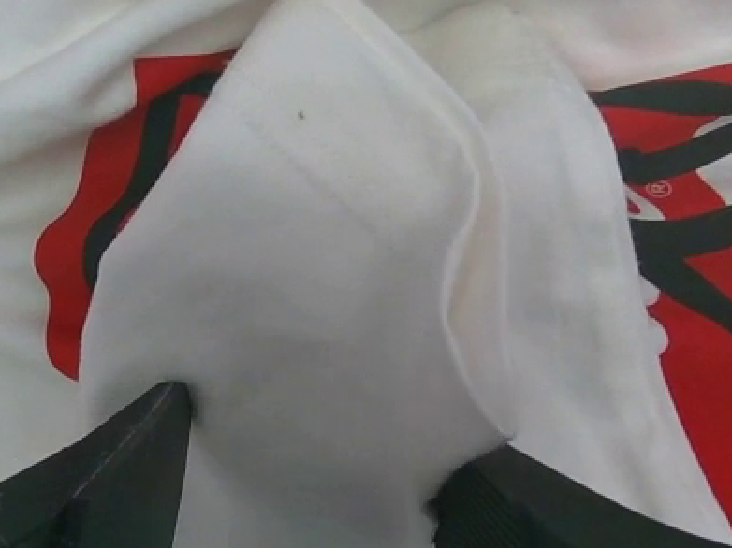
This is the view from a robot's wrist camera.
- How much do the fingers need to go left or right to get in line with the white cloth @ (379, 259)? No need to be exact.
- 15 millimeters right
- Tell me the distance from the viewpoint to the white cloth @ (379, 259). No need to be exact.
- 131 millimeters
